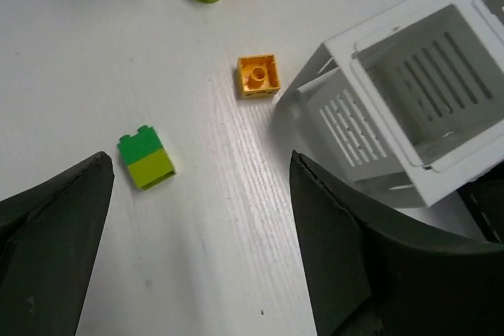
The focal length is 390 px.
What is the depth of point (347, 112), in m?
0.265
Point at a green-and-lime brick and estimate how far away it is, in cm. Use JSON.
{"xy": [146, 157], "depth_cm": 30.3}
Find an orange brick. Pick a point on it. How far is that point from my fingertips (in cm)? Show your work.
Where the fingertips would meet: at (200, 162), depth ≈ 14.9 cm
Orange brick: at (257, 75), depth ≈ 34.6 cm
Forward = object depth - fingertip depth = 34.6 - 14.9 = 19.7 cm
Right of the fingertips ≈ 4.2 cm
Down from the fingertips ≈ -5.5 cm
Distance = sqrt(forward^2 + right^2 + down^2) = sqrt(19.7^2 + 4.2^2 + (-5.5)^2) = 20.9 cm
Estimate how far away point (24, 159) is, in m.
0.328
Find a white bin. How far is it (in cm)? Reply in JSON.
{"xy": [352, 128], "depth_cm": 26.7}
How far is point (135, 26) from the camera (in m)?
0.363
